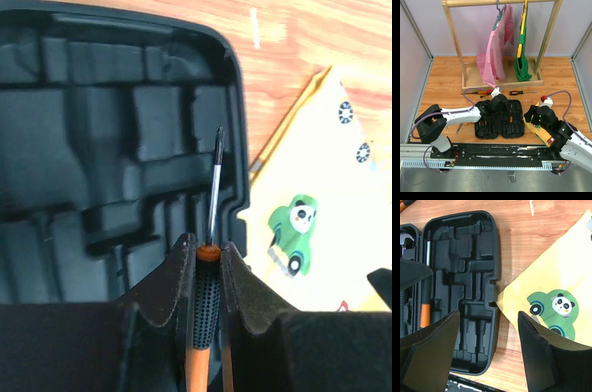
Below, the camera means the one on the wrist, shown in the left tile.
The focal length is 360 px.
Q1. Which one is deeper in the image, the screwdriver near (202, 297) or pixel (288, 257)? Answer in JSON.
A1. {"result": "pixel (288, 257)"}

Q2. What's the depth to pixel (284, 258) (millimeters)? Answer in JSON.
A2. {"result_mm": 305}

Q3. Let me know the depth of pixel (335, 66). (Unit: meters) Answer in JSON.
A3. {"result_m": 0.291}

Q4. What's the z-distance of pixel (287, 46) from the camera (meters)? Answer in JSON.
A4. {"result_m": 0.275}

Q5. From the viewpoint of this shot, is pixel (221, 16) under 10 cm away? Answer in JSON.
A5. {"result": false}

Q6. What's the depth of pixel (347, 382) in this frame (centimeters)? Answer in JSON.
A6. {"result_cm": 2.9}

